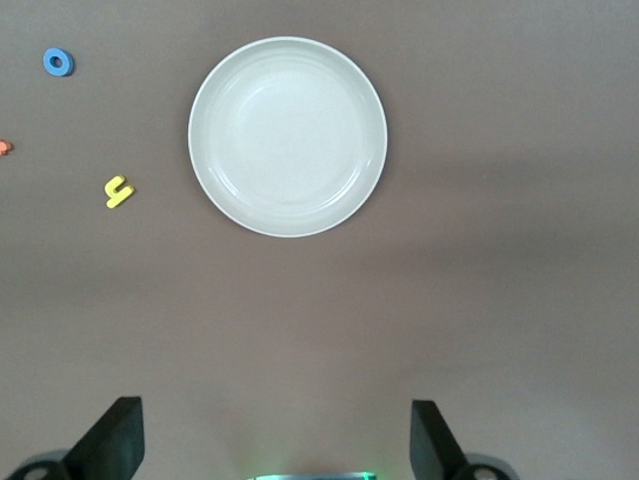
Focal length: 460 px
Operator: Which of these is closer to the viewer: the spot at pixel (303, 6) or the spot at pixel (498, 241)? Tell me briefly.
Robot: Looks like the spot at pixel (303, 6).
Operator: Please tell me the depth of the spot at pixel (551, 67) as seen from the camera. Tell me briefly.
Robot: That's 461 millimetres.
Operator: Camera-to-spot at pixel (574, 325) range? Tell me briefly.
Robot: Somewhere near 568 millimetres.
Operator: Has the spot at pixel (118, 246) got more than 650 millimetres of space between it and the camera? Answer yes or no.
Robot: No
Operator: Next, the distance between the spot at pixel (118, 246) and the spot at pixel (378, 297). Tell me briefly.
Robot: It's about 307 millimetres.
